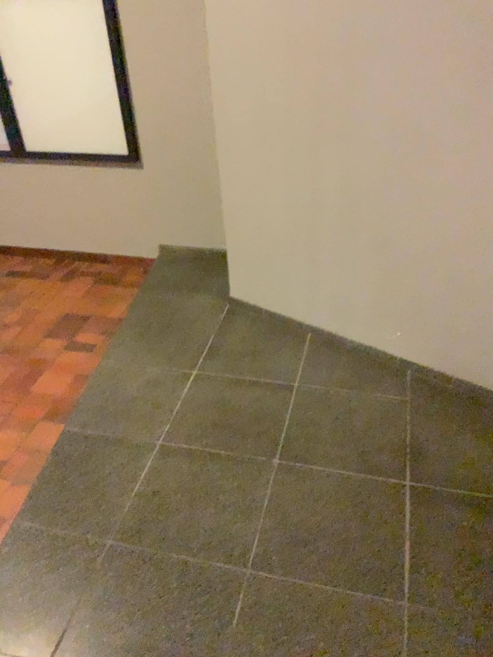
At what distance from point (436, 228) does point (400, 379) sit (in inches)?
33.2

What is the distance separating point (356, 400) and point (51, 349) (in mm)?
2011

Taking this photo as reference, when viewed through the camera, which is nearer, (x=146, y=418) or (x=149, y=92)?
(x=146, y=418)

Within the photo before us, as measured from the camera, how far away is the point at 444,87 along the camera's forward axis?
7.29ft

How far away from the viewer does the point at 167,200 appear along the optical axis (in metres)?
4.10

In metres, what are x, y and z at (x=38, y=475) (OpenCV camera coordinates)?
(-0.96, 0.71, 2.56)

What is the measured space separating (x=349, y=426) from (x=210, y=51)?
2.02 m

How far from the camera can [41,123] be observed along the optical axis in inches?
158

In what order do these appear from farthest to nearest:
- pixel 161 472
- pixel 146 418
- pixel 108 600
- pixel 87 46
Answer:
pixel 87 46 > pixel 146 418 > pixel 161 472 > pixel 108 600

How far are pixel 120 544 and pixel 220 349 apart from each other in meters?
1.32

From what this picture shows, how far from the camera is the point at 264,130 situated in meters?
2.85

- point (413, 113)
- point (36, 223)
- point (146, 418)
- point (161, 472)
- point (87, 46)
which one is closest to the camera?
point (413, 113)

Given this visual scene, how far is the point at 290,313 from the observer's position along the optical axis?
3383mm

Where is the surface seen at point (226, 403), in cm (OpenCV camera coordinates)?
(-10, 43, 287)

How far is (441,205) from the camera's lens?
2.46 m

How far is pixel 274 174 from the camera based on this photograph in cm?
294

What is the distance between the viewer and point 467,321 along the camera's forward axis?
267cm

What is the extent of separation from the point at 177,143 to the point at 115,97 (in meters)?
0.50

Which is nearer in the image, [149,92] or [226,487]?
[226,487]

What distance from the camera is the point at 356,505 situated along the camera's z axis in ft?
7.55

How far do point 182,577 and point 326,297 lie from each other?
5.56 feet

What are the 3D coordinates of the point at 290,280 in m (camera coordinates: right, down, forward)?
(0.27, -0.25, 3.26)

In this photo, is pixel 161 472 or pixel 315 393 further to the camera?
pixel 315 393
